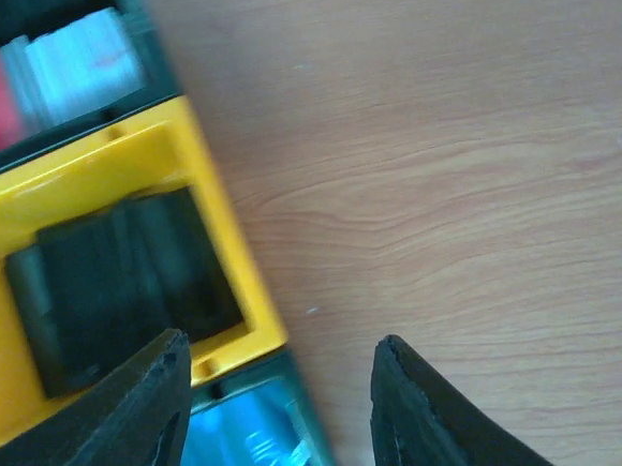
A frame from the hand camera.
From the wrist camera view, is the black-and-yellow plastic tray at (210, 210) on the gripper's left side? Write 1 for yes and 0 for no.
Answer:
1
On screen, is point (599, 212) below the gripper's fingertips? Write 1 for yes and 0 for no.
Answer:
0
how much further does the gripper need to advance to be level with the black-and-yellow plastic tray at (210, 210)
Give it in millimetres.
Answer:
Around 91 millimetres
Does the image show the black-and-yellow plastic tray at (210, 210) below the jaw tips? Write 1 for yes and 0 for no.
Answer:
0
